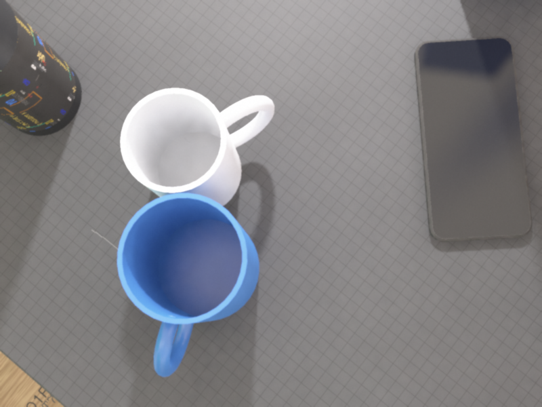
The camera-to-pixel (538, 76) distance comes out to 53.0 cm.
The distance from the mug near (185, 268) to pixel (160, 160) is 8.4 cm.
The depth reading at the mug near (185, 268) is 51.7 cm.
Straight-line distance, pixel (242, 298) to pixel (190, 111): 13.1 cm.
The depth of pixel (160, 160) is 53.1 cm.
